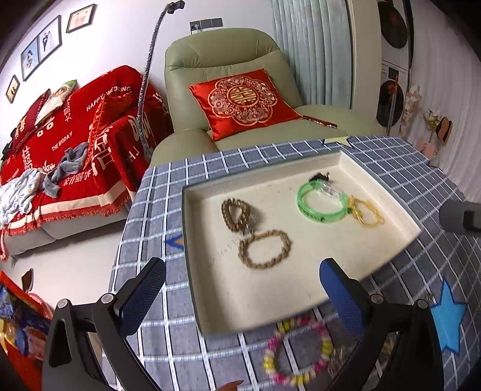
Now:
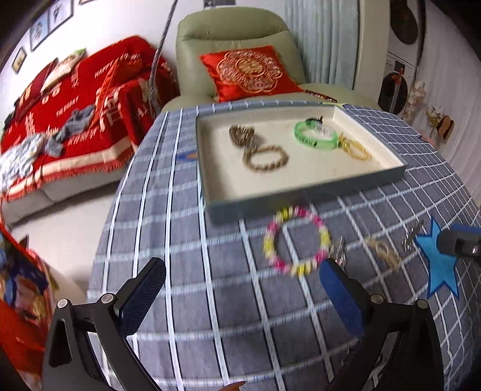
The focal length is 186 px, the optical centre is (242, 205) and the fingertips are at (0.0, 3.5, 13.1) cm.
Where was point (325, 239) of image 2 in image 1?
[326, 351]
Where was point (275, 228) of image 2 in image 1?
[275, 342]
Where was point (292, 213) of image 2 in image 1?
[294, 324]
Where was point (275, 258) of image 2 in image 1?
[275, 375]
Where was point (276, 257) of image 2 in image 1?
[276, 374]
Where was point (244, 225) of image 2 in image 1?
[243, 339]
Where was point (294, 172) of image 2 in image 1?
[297, 264]
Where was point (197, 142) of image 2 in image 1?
[185, 225]
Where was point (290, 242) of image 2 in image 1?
[290, 353]
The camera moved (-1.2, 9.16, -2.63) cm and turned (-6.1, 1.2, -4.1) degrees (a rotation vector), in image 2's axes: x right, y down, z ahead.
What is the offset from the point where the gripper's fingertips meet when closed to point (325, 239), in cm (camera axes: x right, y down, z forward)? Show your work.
Same point in image 1: (326, 351)
Lens distortion: too large to triangulate
Estimated depth ≈ 16.2 cm
Right of the camera ≈ 7.9 cm
Down from the camera ≈ 3.2 cm
From the fingertips = (right, down, depth) - fingertips = (7.9, 3.2, 16.2) - (0.0, 3.5, 13.1) = (7.9, -0.3, 3.1) cm
Is that point where the fingertips would close? no
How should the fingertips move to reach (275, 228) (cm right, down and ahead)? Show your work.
Same point in image 1: (275, 342)
Lens distortion: too large to triangulate
Estimated depth ≈ 17.2 cm
Right of the camera = (x - centre x) × depth / focal length = (275 - 242) × 17.2 / 186 = 3.1 cm
Down from the camera = (y - centre y) × depth / focal length = (228 - 205) × 17.2 / 186 = 2.1 cm
From the fingertips = (right, down, depth) - fingertips = (3.1, 2.1, 17.2) - (0.0, 3.5, 13.1) = (3.1, -1.4, 4.1) cm
Is that point where the fingertips would close? no
